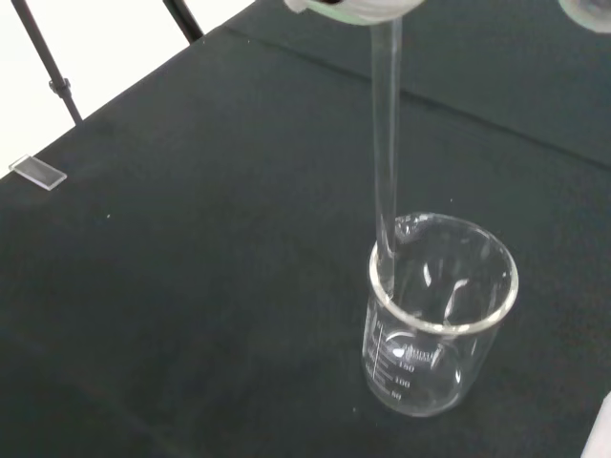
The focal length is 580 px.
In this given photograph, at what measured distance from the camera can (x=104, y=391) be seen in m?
0.33

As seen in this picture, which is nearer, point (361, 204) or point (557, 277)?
point (557, 277)

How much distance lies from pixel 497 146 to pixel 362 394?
0.24 m

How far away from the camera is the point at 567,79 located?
52.4 centimetres

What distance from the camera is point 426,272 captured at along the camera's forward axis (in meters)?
0.31

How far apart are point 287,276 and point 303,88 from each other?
0.21m

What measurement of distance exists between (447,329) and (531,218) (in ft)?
0.65

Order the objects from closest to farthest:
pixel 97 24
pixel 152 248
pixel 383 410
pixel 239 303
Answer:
1. pixel 383 410
2. pixel 239 303
3. pixel 152 248
4. pixel 97 24

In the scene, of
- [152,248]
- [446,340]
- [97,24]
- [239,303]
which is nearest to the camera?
[446,340]

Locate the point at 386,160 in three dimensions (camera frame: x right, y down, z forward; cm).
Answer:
(6.1, -5.4, 45.5)

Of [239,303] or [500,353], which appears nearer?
[500,353]

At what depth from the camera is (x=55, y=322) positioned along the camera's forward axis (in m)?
0.36

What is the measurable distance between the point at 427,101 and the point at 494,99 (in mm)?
58

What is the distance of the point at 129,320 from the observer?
1.192 feet

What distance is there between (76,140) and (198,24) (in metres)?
0.20

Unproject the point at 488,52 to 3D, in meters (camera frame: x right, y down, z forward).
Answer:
(0.169, -0.167, 0.553)

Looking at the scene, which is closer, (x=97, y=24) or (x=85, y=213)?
(x=85, y=213)

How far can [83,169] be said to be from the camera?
0.45 metres

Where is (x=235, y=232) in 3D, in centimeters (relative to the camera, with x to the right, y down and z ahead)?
(-5.1, 0.2, 41.0)

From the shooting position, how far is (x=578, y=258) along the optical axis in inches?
15.48

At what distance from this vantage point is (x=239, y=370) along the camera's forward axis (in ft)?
1.12

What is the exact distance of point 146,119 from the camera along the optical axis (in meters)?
0.49

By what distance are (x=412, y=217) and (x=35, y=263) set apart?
0.839ft
